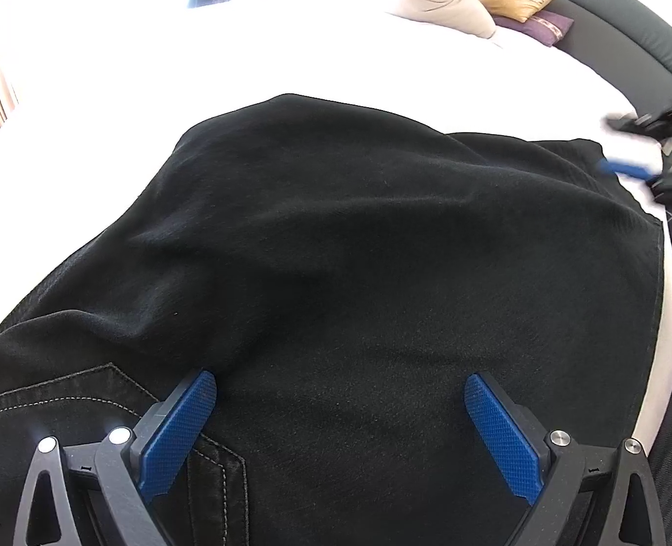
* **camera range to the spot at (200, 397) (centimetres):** 10.0
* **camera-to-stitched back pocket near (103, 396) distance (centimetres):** 10.0
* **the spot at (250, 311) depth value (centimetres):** 12.3
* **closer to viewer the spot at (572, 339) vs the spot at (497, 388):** spot at (497, 388)
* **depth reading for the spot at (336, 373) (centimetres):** 11.9
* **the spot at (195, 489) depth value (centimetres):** 9.4
